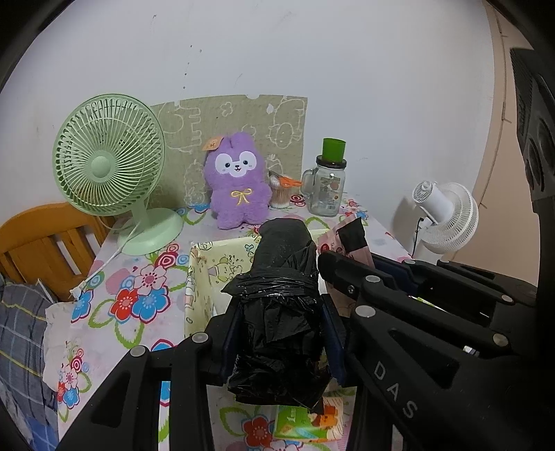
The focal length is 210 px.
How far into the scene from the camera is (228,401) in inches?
7.57

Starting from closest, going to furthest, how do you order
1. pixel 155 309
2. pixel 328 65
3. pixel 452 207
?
pixel 155 309 → pixel 328 65 → pixel 452 207

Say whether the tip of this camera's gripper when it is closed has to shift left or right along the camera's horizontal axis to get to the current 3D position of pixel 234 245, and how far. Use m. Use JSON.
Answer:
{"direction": "left", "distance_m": 0.059}

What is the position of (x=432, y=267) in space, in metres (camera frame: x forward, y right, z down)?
(0.094, 0.083, 0.014)

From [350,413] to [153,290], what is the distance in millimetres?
350

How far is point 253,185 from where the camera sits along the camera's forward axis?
0.443 m

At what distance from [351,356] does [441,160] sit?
100.1 centimetres

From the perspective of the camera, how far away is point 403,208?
0.784 m

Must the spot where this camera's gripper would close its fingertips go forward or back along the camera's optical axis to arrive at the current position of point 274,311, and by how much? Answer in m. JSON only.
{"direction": "back", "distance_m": 0.035}

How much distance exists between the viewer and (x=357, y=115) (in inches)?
20.01

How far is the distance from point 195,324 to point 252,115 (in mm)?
471

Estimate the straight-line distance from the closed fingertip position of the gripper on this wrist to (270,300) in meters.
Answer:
0.034

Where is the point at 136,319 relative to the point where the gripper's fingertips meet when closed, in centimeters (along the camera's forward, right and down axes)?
(13.4, -22.6, 8.6)

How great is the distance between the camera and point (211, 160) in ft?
1.407

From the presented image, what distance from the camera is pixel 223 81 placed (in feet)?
1.239

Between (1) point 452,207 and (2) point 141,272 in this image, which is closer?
(2) point 141,272

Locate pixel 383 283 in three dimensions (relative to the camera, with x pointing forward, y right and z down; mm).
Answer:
(85, 46, 18)

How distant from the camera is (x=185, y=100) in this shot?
1.245 ft

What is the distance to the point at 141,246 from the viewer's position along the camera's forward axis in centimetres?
38.0

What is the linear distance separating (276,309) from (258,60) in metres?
0.533

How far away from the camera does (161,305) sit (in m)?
0.293

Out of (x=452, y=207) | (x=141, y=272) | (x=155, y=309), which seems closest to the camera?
(x=155, y=309)

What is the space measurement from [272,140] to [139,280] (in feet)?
1.465

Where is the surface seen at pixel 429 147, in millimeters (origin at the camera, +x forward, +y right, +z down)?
(633, 595, -376)

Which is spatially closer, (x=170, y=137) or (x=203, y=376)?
(x=203, y=376)

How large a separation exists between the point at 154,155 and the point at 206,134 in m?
0.210

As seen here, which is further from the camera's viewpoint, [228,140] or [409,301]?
[228,140]
